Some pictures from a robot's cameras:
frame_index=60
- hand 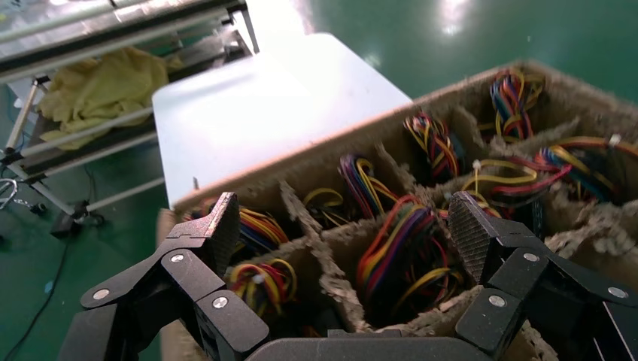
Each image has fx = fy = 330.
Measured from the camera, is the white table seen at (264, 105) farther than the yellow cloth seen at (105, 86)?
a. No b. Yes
a

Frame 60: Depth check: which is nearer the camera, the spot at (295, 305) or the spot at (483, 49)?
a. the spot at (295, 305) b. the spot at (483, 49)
a

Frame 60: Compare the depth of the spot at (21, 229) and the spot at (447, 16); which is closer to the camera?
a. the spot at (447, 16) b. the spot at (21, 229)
b

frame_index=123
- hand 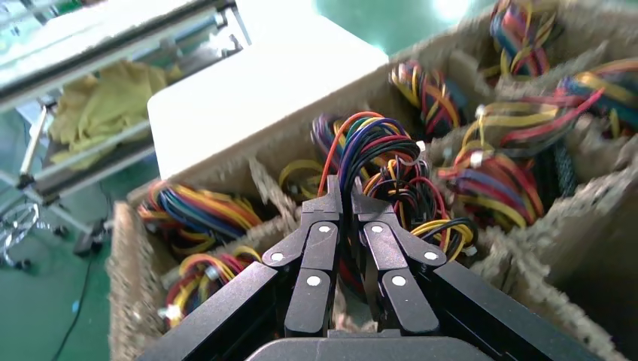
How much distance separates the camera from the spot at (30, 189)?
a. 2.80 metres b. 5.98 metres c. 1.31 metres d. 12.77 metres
c

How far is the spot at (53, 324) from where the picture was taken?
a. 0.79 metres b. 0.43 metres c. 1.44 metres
c

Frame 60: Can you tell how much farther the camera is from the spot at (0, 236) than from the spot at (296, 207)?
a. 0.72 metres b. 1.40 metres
b

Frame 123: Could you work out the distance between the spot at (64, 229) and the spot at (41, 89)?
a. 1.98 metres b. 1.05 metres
b

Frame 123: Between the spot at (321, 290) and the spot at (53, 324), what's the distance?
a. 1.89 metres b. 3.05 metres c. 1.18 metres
a

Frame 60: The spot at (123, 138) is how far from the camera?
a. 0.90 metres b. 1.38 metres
b

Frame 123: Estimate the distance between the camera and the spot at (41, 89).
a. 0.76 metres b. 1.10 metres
b

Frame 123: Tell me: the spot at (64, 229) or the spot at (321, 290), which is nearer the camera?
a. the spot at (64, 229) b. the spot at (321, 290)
b

